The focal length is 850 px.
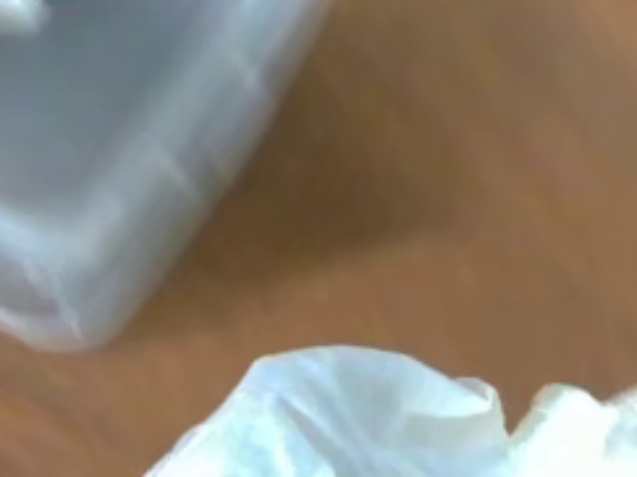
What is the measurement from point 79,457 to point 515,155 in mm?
191

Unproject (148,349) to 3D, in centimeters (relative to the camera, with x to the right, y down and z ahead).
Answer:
(-5.4, 3.6, 28.1)

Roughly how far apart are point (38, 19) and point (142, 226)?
77mm

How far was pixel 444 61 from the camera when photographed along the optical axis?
335mm

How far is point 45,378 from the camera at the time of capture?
272 millimetres

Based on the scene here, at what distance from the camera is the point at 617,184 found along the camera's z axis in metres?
0.337

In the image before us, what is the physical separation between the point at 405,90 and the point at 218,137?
0.074 metres

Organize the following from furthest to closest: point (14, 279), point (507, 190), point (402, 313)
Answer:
1. point (507, 190)
2. point (402, 313)
3. point (14, 279)

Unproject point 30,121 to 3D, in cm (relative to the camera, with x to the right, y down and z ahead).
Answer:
(-9.2, -3.7, 28.5)

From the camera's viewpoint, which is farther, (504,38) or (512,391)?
(504,38)

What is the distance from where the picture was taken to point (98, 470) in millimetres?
267

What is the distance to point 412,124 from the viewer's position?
1.063 ft

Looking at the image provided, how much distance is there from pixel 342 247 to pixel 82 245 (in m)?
0.087

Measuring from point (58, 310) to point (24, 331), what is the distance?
0.47 inches

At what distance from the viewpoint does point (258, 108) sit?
1.025 ft

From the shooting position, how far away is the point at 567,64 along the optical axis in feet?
1.139

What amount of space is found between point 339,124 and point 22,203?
11.3cm

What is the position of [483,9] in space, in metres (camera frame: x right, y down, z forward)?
(0.068, -0.093, 0.345)

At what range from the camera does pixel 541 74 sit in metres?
0.343

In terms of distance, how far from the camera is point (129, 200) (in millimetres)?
290

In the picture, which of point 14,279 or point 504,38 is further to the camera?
point 504,38

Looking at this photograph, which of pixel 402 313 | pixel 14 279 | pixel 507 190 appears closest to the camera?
pixel 14 279
